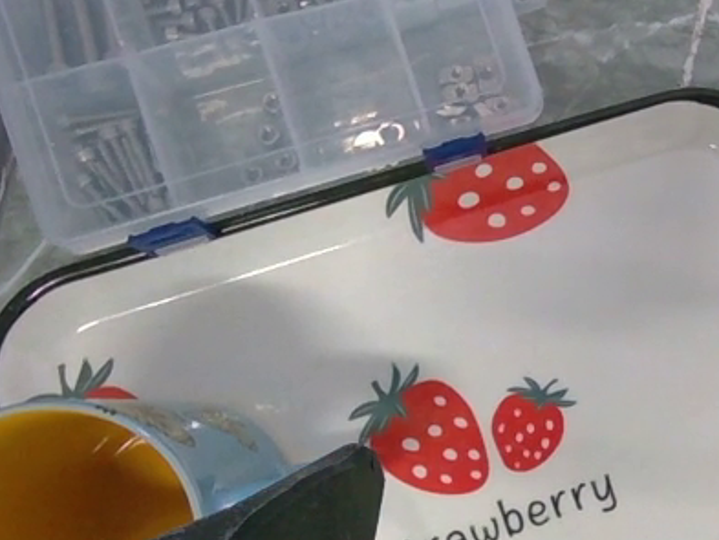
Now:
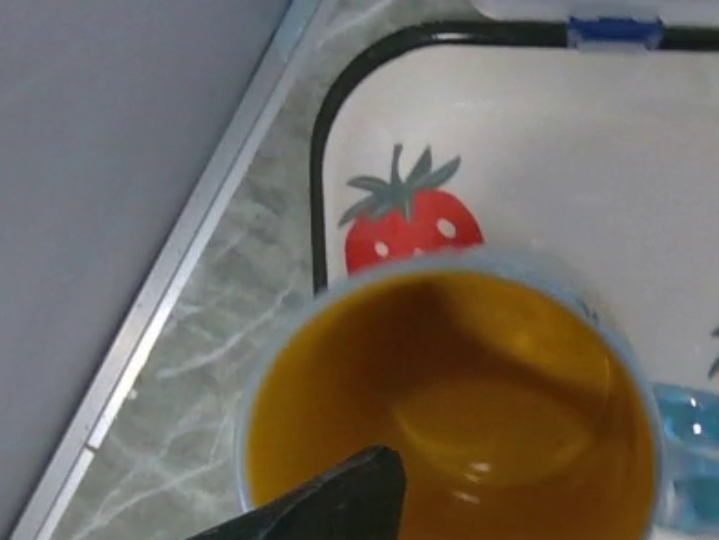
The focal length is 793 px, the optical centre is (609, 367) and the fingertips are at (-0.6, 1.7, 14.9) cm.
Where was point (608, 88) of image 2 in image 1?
[200, 273]
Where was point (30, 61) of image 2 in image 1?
out of view
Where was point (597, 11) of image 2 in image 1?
[150, 225]
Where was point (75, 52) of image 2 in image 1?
out of view
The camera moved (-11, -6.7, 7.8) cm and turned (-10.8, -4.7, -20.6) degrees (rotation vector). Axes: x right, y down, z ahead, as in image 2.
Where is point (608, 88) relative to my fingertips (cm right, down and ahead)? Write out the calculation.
In image 1: (200, 273)
Lens distortion: small
Without the rotation = (200, 273) rotated by (10.8, 4.7, 20.6) degrees = (344, -7)
Shift in x = 344 − 608 = -264 px
Pixels from centre = 344 − 609 = -265 px
Depth = (focal length × move right − pixels from centre × move ahead) / shift = (793 × (-11) − (-265) × 7.8) / (-264) = (-8723 − (-2067)) / (-264) = -6656 / (-264) = 25.2 cm
Right of the camera = (x − centre x) × depth / focal length = (608 − 609) × 25.2 / 793 = 0.0 cm
Down from the camera = (y − centre y) × depth / focal length = (88 − 367) × 25.2 / 793 = -8.9 cm
Offset = (right, down, depth) − fingertips = (0.0, -8.9, 25.2) − (-0.6, 1.7, 14.9) = (0.6, -10.6, 10.3) cm
Would closing now pinch that exact spot? no
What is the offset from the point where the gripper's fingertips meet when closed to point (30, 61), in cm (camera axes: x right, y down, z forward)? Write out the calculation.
In image 1: out of view, so can't triangulate
Estimated depth ≈ 17.5 cm
Right of the camera ≈ -13.0 cm
Down from the camera ≈ -6.9 cm
Offset = (right, down, depth) − fingertips = (-13.0, -6.9, 17.5) − (-0.6, 1.7, 14.9) = (-12.4, -8.6, 2.6) cm
Would closing now pinch that exact spot? no
